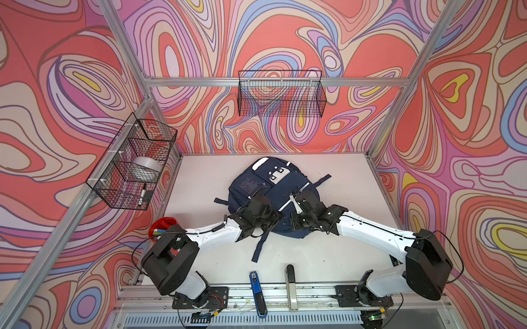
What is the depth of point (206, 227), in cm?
53.2
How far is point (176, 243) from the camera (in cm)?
49.1
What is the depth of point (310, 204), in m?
0.65
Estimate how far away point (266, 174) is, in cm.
99.9
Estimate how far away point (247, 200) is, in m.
0.69
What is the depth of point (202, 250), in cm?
50.1
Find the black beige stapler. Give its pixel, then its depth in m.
(289, 270), 0.762 m
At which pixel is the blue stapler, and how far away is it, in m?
(255, 284), 0.740 m
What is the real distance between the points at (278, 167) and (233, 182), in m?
0.25
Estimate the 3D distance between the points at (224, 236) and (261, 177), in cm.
48.7
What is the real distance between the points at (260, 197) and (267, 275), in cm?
33.6
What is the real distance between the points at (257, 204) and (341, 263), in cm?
46.7
